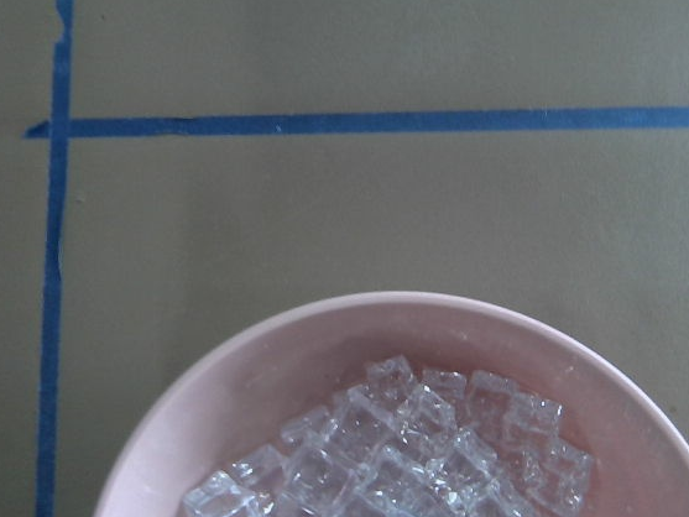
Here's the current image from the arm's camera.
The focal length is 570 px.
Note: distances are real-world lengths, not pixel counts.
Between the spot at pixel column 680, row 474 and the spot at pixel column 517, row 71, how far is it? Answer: 0.186 meters.
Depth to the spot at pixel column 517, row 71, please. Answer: 0.275 meters.
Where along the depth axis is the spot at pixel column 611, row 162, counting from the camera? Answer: 0.270 meters.
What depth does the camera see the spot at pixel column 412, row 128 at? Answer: 0.278 meters.
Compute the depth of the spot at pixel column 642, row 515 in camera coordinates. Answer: 0.206 meters.
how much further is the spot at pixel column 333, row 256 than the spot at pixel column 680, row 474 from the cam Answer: 0.096 meters.
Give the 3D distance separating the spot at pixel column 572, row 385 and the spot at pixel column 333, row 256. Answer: 0.123 meters.
